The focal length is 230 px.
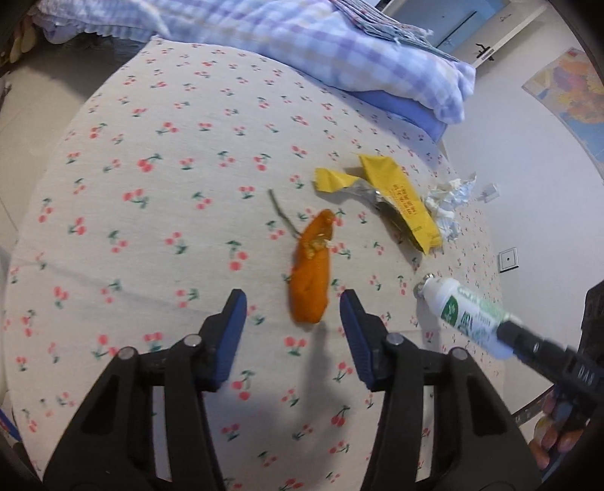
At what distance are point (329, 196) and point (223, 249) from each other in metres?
0.100

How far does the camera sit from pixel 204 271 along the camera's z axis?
0.415ft

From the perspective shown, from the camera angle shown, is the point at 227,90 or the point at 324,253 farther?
the point at 227,90

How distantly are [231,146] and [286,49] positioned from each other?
0.653 feet

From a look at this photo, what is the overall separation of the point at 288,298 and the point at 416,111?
346mm

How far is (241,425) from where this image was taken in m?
0.099

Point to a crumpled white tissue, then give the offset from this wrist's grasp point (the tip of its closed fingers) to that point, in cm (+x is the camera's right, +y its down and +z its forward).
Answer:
(447, 204), offset (17.9, -7.3, 9.3)

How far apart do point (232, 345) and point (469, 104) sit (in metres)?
2.086

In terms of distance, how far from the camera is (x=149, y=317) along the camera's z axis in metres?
0.103

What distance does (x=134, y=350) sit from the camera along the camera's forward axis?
6.5cm

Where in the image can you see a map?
[570,91]

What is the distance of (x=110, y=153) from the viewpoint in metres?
0.123

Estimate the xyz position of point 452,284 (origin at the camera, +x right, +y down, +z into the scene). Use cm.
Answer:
(14.0, 4.1, 16.8)

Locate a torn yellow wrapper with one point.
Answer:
(400, 204)

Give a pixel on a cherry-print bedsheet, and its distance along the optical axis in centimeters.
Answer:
(159, 181), 13.2 centimeters

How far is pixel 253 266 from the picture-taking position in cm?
14.1

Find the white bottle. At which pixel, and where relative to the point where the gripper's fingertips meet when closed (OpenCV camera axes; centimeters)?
(464, 317), offset (14.4, 3.2, 1.6)

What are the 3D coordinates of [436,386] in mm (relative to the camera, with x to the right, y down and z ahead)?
(54, 56, 61)

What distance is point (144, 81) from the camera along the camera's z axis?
0.521ft

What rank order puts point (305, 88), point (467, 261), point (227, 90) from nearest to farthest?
point (227, 90), point (305, 88), point (467, 261)

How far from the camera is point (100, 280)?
9.6cm
